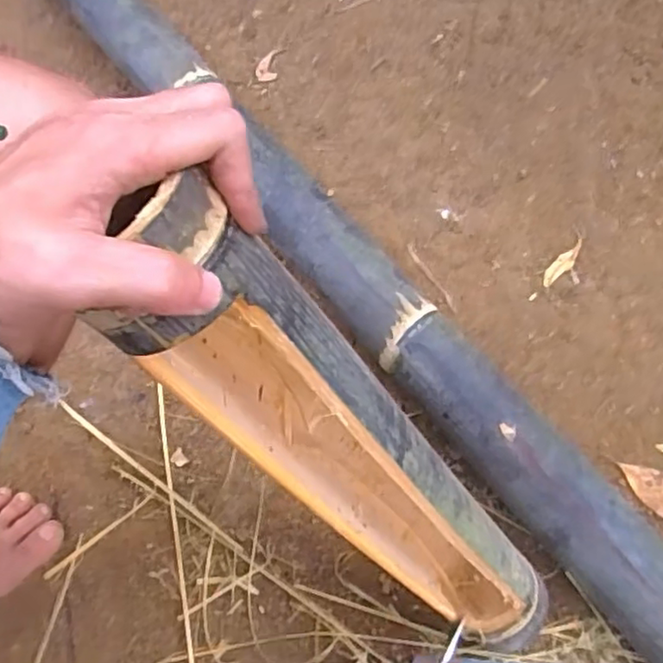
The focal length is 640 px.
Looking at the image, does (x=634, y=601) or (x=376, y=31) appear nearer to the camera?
(x=634, y=601)

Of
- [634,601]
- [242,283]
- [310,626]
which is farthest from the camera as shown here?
[310,626]

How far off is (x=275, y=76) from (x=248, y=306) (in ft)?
2.072

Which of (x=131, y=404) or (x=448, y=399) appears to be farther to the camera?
(x=131, y=404)

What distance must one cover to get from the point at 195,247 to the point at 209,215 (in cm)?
1.5

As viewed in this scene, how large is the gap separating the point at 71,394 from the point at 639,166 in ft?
2.287

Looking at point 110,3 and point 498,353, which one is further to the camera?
point 110,3

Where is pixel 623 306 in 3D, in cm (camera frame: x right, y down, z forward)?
(31.7, -2.7, 69.5)

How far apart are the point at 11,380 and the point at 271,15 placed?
70.7 centimetres

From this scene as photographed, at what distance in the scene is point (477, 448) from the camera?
1.914ft

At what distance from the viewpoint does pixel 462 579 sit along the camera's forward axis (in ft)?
1.811

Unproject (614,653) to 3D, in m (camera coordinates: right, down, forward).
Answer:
(0.248, 0.282, 0.572)

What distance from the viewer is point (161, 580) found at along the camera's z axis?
0.596 metres

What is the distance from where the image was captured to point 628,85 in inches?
31.77

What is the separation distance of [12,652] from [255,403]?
40.7cm

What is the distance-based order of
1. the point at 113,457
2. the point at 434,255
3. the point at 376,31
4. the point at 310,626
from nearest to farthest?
the point at 310,626 → the point at 113,457 → the point at 434,255 → the point at 376,31

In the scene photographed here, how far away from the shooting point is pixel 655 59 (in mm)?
825

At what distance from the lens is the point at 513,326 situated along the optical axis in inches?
27.55

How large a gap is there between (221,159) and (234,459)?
445 millimetres

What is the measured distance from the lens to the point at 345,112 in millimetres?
793

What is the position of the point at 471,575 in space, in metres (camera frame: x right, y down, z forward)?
(0.120, 0.208, 0.555)

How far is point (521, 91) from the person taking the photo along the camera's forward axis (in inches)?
31.51

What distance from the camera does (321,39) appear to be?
0.837m
